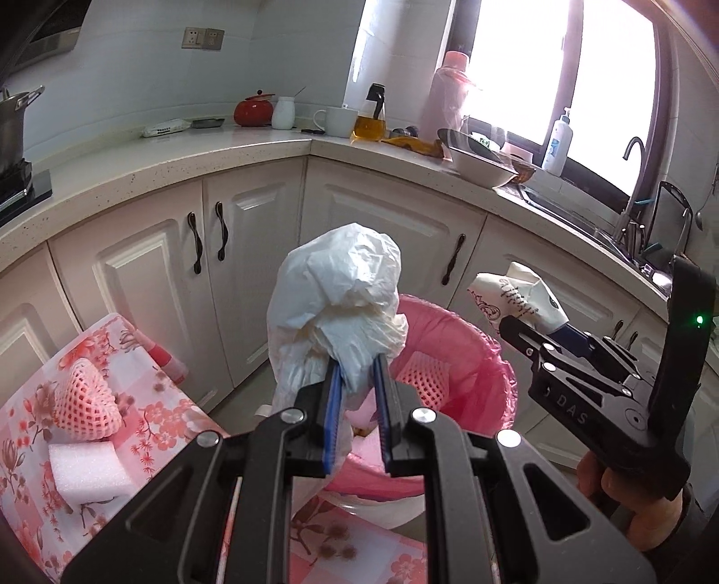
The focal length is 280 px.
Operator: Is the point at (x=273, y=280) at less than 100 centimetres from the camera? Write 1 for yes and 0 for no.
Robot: 1
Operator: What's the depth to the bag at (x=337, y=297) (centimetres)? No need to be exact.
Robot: 10 centimetres
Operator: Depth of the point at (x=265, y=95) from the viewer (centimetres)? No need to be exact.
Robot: 69 centimetres
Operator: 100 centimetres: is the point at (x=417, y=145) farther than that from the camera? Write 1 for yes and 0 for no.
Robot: 0
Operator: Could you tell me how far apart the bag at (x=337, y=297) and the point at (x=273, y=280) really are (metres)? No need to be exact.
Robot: 0.69 metres
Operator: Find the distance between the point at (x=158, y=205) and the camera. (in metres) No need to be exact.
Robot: 0.34 metres
